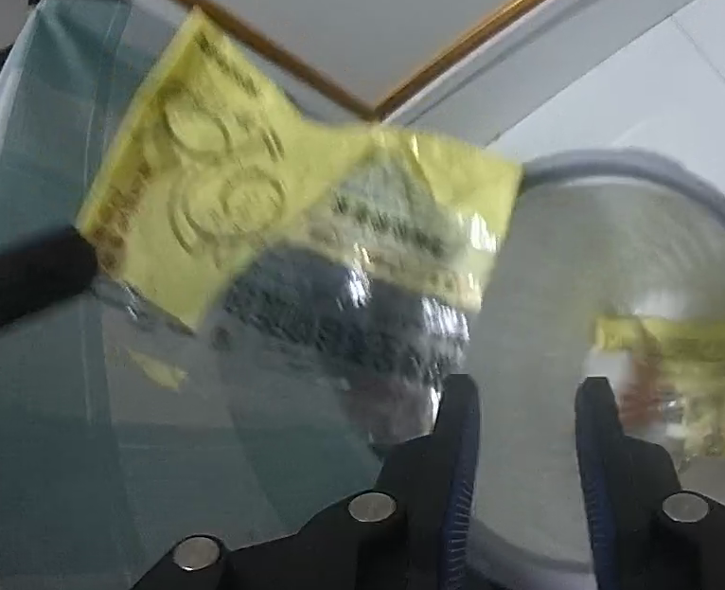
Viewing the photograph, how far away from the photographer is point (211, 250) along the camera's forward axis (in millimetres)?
147

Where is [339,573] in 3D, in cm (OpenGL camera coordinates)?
(-0.5, -3.7, -7.2)

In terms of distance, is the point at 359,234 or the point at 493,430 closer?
the point at 359,234

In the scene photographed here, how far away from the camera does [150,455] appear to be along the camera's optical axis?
0.258 metres

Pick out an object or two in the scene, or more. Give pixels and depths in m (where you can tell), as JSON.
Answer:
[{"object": "held wrapper", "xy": [303, 203], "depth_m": 0.155}, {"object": "yellow packet", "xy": [687, 354]}]

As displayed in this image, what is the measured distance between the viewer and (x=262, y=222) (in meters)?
0.151

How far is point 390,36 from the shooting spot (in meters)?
0.420

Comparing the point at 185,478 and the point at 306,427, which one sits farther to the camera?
the point at 306,427

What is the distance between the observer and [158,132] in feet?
0.467

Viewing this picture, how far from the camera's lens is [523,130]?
1.784 feet

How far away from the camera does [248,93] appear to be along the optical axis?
0.151m

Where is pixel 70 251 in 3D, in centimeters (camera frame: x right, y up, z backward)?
(-7.4, 0.9, -13.2)

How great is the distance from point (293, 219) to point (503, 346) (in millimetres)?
204

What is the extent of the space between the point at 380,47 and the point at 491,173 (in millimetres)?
306

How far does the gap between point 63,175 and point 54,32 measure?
122mm

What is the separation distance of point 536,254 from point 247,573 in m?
0.257

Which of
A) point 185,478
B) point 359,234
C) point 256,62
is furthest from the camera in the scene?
point 256,62

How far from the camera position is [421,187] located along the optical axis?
0.542 ft
